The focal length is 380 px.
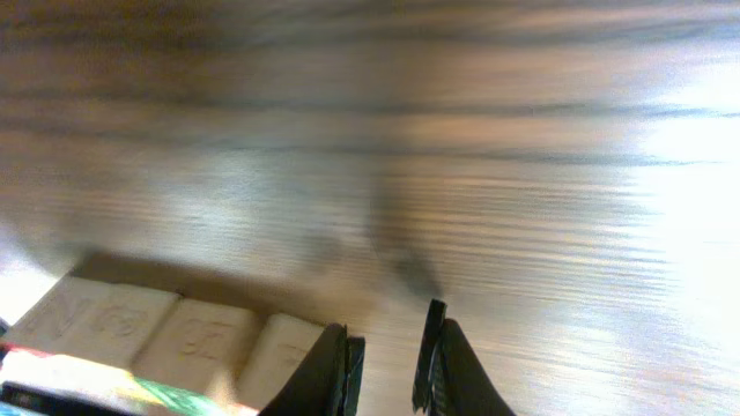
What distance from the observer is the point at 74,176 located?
0.104 m

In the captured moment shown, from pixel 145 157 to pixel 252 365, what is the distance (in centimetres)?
6.9

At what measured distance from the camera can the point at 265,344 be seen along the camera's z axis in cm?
12.0

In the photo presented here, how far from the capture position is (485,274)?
86mm

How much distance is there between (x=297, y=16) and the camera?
0.189 feet

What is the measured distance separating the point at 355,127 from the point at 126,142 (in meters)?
0.058

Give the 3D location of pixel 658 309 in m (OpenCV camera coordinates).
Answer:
(0.062, 0.022, 0.079)

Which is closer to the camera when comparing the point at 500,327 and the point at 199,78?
the point at 199,78

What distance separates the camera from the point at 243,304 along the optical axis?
0.426 feet

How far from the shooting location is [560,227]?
71 mm

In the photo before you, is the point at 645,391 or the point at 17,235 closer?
the point at 645,391

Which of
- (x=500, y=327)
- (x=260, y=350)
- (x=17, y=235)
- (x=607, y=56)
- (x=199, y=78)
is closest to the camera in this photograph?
(x=607, y=56)

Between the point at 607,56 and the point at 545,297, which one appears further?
the point at 545,297

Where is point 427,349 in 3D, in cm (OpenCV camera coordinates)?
(1.4, 3.3, 8.7)

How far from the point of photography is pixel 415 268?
9.2 cm

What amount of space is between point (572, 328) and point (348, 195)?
64 millimetres

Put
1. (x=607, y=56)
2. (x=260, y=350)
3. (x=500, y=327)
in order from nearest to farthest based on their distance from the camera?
1. (x=607, y=56)
2. (x=500, y=327)
3. (x=260, y=350)

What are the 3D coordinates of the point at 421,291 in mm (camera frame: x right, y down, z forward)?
(14, 22, 97)

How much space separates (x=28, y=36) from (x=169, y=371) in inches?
3.77

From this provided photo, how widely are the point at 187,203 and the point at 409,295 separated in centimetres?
6.3

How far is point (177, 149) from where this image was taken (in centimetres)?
8.5

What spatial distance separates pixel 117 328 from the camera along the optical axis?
131 millimetres

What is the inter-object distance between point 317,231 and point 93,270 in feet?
0.364
